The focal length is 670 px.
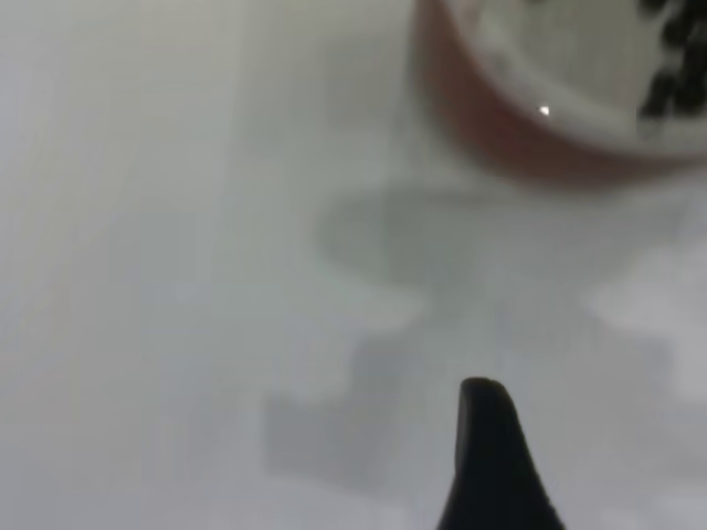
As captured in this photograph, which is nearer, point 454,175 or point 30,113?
point 454,175

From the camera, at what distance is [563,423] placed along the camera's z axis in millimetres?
226

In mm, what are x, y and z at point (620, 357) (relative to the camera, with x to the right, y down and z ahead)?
(84, 27, 222)

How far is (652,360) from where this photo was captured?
22.1 cm

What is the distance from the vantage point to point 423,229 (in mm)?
226

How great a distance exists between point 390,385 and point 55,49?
16.8cm

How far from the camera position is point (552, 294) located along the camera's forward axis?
223mm

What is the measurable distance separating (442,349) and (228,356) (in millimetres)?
75

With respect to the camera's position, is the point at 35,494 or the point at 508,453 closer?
the point at 508,453

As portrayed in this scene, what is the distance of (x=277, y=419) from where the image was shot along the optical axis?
23.6cm

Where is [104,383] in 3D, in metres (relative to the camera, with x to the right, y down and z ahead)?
(-0.093, 0.040, 0.248)

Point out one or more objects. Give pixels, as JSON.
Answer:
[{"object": "cup", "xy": [518, 133]}]

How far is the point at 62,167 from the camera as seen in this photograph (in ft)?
0.80

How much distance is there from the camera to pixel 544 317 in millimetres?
224

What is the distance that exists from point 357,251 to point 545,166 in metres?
0.07

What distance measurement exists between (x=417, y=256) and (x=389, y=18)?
0.08 meters

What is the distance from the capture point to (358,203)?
22.8 cm
